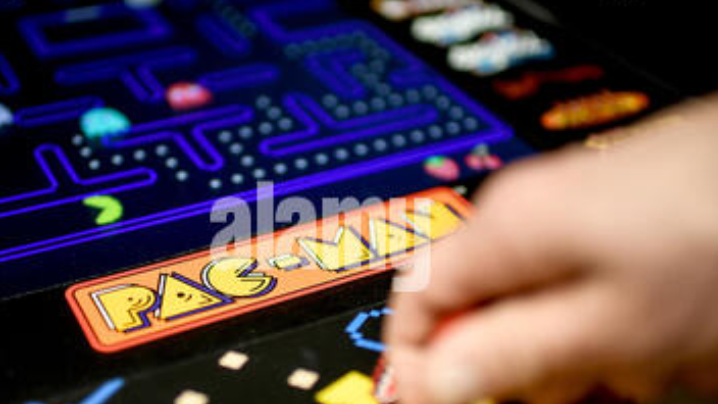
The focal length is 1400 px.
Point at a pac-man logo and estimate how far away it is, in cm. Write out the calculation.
Location: (260, 270)
Opposite edges: (80, 323), (468, 209)
Size in pixels = sqrt((468 - 80)^2 + (323 - 209)^2) = 404 px
Real size ≈ 11.5 cm
Distance = focal length * real size / size in pixels = 1400 * 11.5 / 404 = 39.9 cm
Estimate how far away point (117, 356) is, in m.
0.368
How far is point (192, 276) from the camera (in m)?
0.399
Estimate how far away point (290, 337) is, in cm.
37.7
